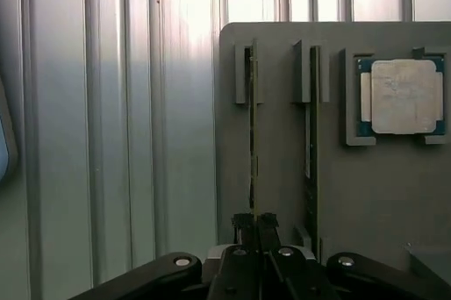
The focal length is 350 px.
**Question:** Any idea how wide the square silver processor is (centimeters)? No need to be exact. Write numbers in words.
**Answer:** Four centimetres

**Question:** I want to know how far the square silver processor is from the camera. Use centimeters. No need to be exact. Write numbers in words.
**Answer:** Twenty centimetres

